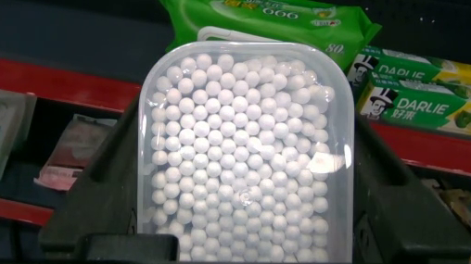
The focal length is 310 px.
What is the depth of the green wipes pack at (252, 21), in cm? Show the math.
Actual span ≈ 19.4 cm
Opposite edges: (169, 12), (373, 35)
Apparent span = √((373 - 169)² + (35 - 12)²) = 205 px
Depth = focal length × actual span / apparent span = 310 × 19.4 / 205 = 29.3 cm
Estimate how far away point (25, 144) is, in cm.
75.1
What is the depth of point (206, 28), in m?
0.290
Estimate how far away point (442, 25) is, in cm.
55.6
